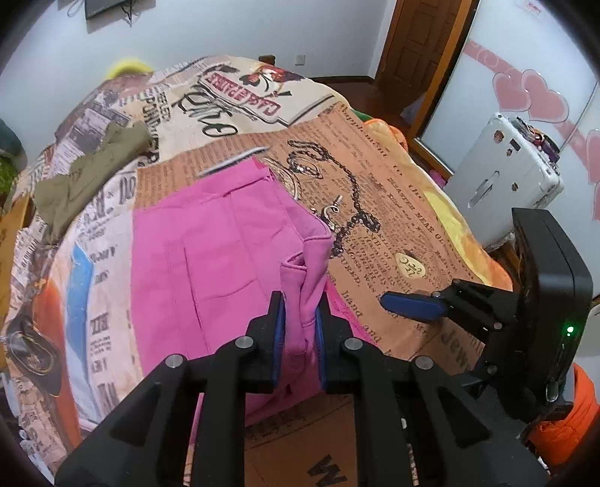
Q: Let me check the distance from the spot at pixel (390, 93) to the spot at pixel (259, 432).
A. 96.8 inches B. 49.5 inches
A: A
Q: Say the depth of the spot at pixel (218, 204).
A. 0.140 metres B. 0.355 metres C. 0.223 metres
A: C
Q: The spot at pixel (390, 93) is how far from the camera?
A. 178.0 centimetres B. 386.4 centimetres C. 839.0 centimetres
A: A
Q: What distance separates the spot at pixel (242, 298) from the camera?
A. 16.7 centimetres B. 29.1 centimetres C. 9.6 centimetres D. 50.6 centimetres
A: A
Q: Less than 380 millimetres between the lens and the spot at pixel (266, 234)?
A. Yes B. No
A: A
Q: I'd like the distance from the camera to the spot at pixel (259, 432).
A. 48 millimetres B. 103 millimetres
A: B
